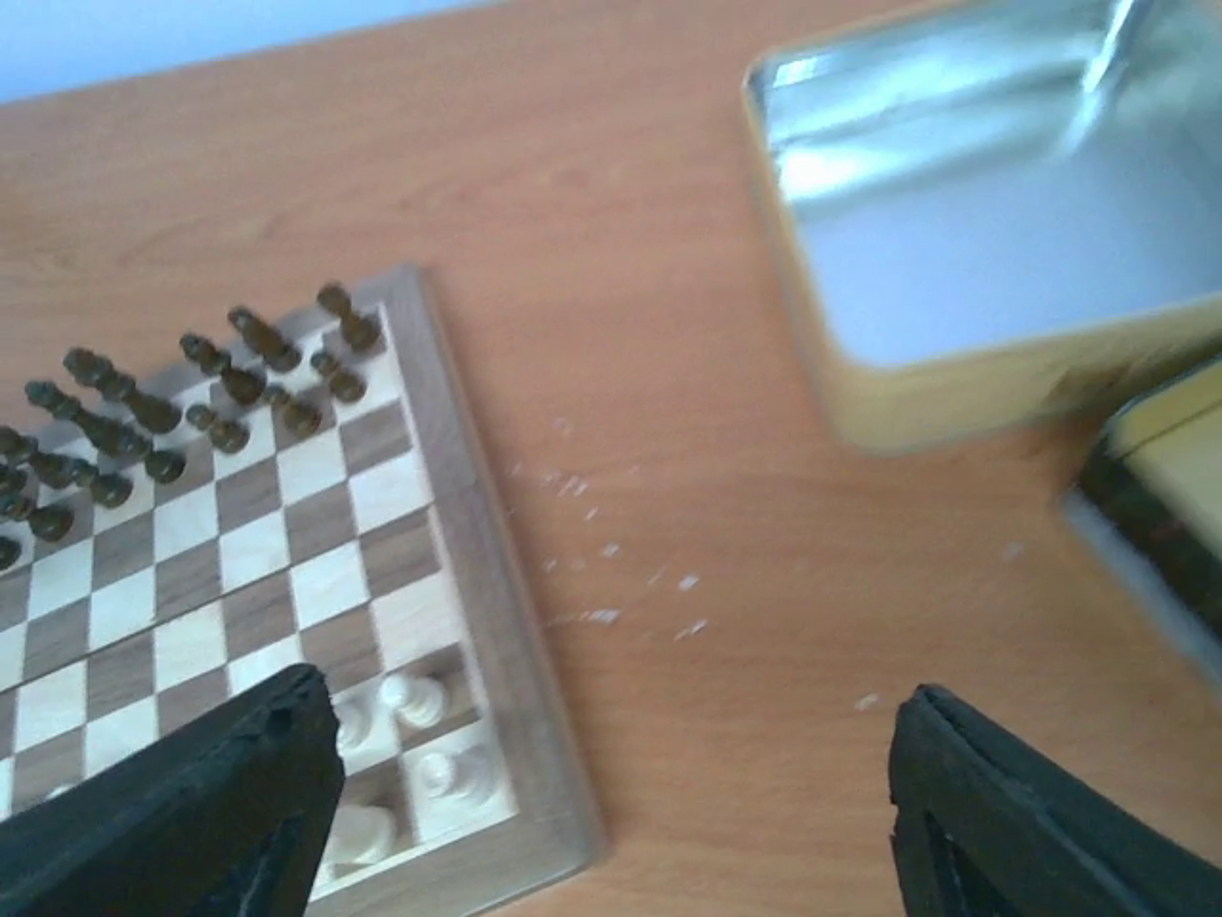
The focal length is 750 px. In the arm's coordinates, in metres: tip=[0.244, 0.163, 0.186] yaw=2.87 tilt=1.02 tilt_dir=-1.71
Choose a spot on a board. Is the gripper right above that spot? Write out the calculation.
Board: at (346, 549)
Where the gripper would land: (745, 815)
Offset right in the image ≈ -0.148 m
Offset up in the image ≈ 0.098 m
Image right, in the arm's axes = (cos(yaw), sin(yaw)) = (cos(2.87), sin(2.87)) = (-0.963, 0.268)
Image up, in the arm's axes = (-sin(yaw), cos(yaw)) = (-0.268, -0.963)
Move = offset right * image right + offset up * image up = -0.148 * (-0.963, 0.268) + 0.098 * (-0.268, -0.963) = (0.116, -0.134) m
Goal = tip + move = (0.244, 0.163) + (0.116, -0.134) = (0.360, 0.029) m
Length of the move = sqrt(0.116^2 + (-0.134)^2) = 0.177 m
Lined up (within 0.02 m)? 0.177 >= 0.02, so no
